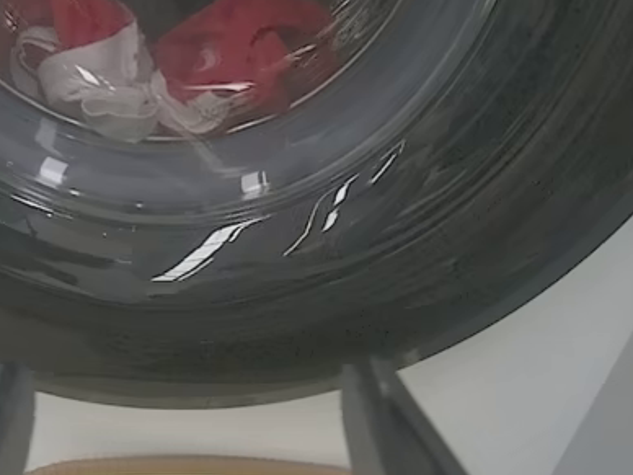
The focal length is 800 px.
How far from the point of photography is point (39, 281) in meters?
0.405

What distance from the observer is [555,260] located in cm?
41.2

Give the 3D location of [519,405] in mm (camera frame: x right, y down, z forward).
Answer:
(124, 105, 509)

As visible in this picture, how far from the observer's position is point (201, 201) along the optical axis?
43.5 centimetres

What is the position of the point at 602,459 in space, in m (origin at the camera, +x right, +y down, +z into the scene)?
(0.281, 0.222, 0.820)

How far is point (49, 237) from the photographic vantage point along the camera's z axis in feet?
1.350

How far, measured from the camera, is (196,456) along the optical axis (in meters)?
0.516

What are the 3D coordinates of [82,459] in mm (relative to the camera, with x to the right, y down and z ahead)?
(-148, 143, 484)

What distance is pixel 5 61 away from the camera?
404 mm

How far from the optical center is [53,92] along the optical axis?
420mm

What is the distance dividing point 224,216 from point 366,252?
0.078m

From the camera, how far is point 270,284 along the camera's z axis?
422 millimetres

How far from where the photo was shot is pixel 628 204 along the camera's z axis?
401 mm

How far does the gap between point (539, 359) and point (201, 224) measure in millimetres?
215
